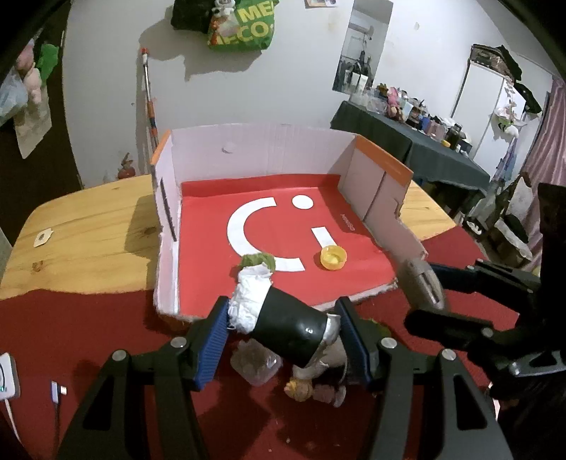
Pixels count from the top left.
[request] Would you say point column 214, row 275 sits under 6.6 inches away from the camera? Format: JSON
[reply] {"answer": false}
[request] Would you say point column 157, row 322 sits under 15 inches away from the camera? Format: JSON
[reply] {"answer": true}
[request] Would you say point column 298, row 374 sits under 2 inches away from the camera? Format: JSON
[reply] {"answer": false}
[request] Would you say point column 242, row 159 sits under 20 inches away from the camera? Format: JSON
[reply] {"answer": true}
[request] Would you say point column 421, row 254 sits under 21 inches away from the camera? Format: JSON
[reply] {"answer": true}
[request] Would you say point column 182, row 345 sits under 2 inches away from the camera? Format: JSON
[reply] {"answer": false}
